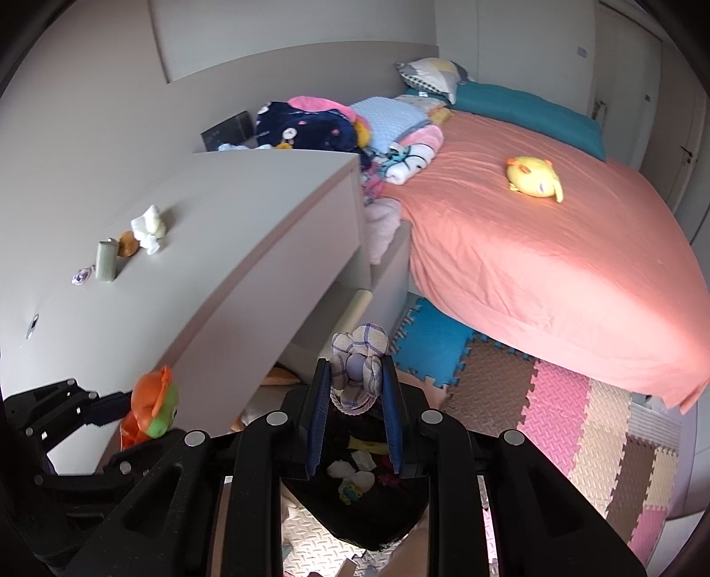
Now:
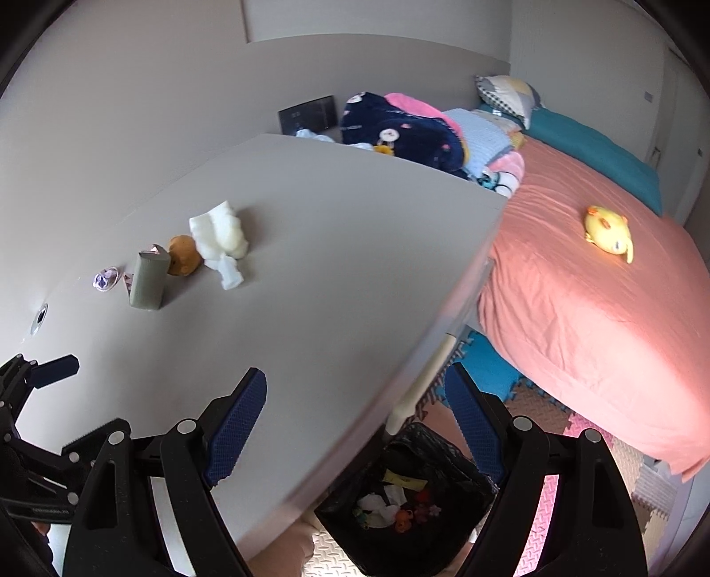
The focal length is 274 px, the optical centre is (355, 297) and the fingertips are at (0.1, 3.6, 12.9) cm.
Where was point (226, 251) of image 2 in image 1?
[150, 233]
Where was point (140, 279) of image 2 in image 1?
[101, 259]
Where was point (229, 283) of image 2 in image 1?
[151, 250]
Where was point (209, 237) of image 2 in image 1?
[142, 228]
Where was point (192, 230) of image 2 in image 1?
[132, 225]
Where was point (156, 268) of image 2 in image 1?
[110, 250]
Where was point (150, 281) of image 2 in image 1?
[107, 260]
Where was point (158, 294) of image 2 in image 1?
[112, 268]
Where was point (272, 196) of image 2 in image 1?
[187, 198]
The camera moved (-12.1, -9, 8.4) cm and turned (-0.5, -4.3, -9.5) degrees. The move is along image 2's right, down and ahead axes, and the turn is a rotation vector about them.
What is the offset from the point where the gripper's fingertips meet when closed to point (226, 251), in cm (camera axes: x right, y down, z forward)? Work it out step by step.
Match in image 1: (150, 233)
Lens distortion: too large to triangulate
Estimated depth ≈ 21.6 cm
Right of the camera ≈ -11.2 cm
Down from the camera ≈ -4.0 cm
From the fingertips = (right, down, depth) − fingertips = (-11.2, -4.0, 21.6) − (0.1, 3.6, 12.9) = (-11.3, -7.6, 8.7) cm
Would the fingertips close on that exact spot? no
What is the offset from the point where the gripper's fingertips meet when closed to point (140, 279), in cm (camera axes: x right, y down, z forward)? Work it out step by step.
Match in image 1: (101, 259)
Lens distortion: too large to triangulate
Estimated depth ≈ 17.5 cm
Right of the camera ≈ -17.9 cm
Down from the camera ≈ -1.5 cm
From the fingertips = (right, down, depth) − fingertips = (-17.9, -1.5, 17.5) − (0.1, 3.6, 12.9) = (-18.0, -5.1, 4.6) cm
Would the fingertips close on that exact spot? no
